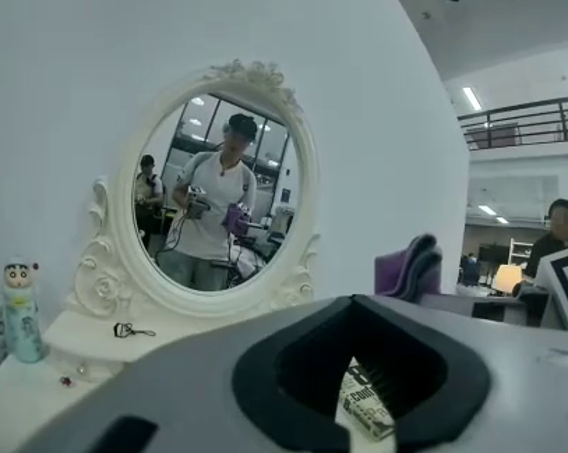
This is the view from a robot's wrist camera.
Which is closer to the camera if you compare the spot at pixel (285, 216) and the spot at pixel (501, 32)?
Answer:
spot at pixel (285, 216)
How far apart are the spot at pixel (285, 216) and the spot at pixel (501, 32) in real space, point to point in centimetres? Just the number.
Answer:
499.9
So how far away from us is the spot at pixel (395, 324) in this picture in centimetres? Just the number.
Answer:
7.4
